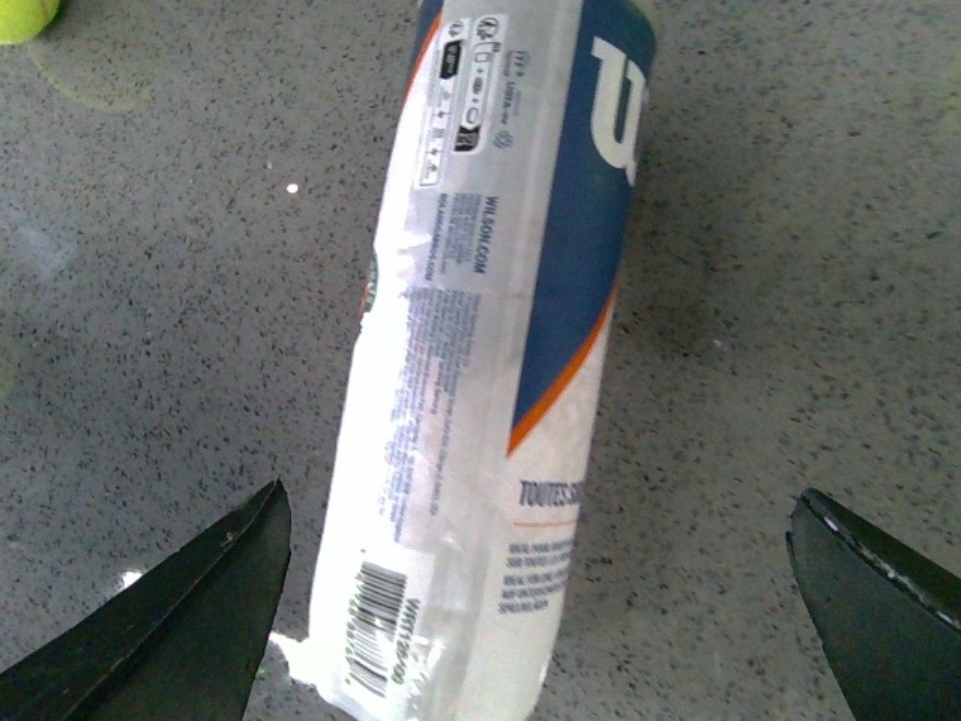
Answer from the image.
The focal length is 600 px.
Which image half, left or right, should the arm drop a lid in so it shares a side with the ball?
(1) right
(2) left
2

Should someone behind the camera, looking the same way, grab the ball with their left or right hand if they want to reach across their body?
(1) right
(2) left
1

